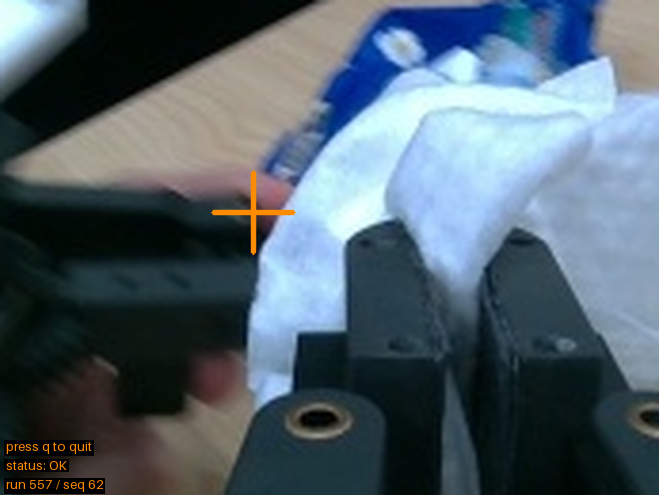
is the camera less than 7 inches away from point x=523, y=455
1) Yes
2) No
1
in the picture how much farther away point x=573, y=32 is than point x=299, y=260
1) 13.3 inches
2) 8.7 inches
2
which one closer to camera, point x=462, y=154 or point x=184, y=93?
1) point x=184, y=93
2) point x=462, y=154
2
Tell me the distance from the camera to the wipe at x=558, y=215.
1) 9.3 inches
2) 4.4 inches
2
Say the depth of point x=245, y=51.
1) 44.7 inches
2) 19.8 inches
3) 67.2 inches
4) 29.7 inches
2
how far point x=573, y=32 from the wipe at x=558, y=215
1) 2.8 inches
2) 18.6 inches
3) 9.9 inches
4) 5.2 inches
3
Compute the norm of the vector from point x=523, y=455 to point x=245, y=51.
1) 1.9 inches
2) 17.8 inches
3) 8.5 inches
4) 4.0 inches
2
